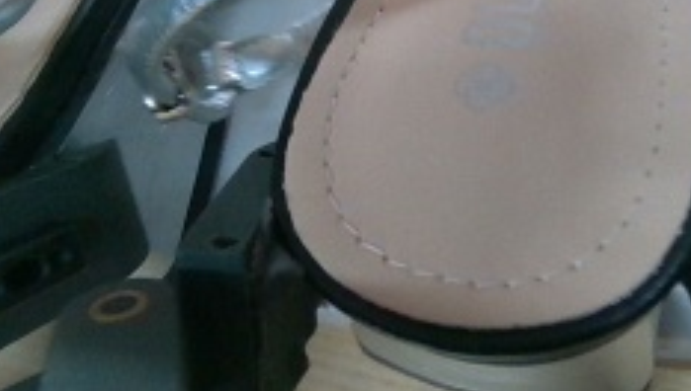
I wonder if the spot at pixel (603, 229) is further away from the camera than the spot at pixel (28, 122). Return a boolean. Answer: false
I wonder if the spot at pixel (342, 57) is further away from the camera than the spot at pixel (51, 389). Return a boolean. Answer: true
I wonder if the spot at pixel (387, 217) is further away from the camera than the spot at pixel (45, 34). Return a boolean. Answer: false
